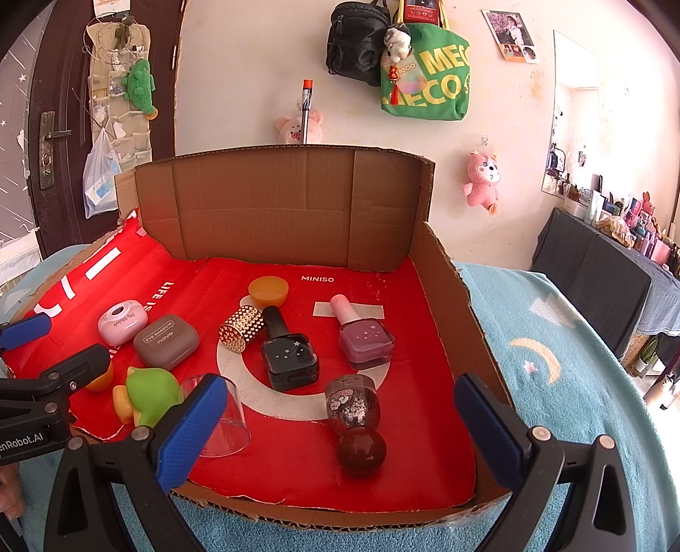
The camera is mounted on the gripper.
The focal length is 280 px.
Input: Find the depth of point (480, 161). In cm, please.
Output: I'd estimate 90.9 cm.
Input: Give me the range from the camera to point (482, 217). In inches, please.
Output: Around 42.7 in.
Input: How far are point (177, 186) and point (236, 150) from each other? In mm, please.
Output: ~90 mm
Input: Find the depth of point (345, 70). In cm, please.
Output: Somewhere near 78.5 cm.
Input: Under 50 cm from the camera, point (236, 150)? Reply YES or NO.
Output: YES
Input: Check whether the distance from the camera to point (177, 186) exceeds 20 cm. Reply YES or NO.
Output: YES
